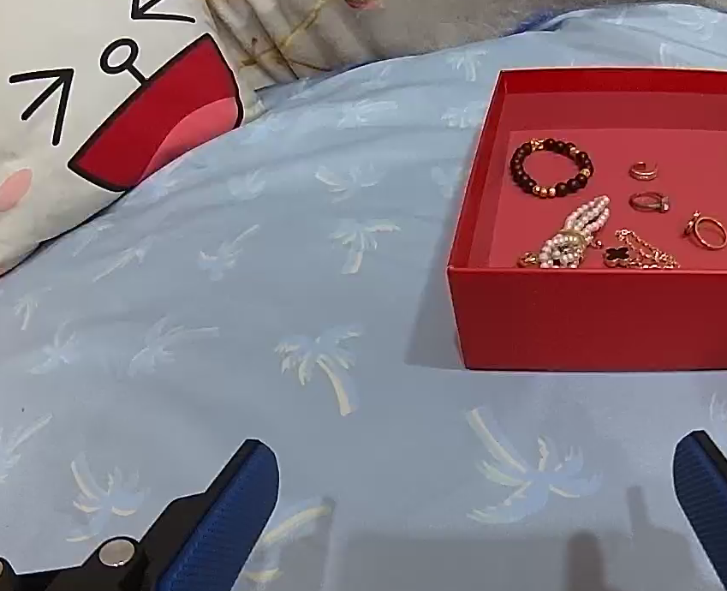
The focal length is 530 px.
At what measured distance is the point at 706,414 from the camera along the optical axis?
15.4 cm

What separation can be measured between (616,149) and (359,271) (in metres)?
0.194

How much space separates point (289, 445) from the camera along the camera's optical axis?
19.2 cm

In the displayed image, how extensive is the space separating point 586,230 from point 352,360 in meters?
0.127

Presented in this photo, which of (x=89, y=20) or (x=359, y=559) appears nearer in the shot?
(x=359, y=559)

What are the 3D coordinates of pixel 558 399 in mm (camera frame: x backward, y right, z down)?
(-178, 70, 38)

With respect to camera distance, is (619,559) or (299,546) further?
(299,546)

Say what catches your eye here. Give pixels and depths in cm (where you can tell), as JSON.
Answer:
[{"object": "cat-face pillow", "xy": [68, 102], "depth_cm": 38.2}, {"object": "shallow red box", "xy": [720, 315], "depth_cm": 14.9}, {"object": "dark bead bracelet", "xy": [551, 168]}]

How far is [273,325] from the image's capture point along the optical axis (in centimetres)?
25.2

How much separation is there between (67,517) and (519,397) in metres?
0.193

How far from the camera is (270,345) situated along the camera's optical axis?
0.792ft

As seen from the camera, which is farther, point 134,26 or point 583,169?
point 134,26

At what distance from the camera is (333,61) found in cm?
53.8

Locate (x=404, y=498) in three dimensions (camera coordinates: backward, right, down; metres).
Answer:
(-0.164, 0.012, 0.066)

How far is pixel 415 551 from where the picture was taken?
147 mm

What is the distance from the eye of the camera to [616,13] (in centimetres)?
39.1

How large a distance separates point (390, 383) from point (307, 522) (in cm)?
6.6

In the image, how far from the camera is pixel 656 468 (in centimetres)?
14.5
